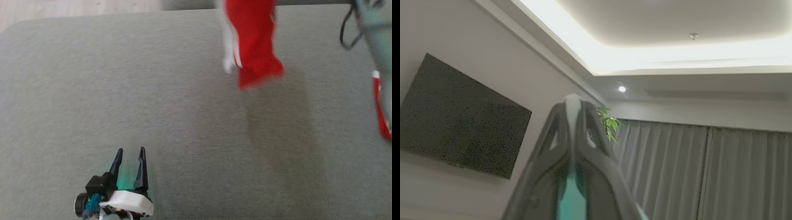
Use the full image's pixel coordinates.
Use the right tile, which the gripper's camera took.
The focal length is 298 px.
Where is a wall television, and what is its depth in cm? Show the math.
Location: (455, 117)
Edge pixels: (445, 162), (482, 84)
Size in the image = √((482 − 445)² + (162 − 84)²) = 86 px
Real size ≈ 67.9 cm
Distance = focal length × real size / size in the image = 298 × 67.9 / 86 = 235.3 cm
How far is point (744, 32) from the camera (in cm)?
247.2
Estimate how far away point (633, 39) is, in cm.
308.6
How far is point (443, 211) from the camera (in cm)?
233.7
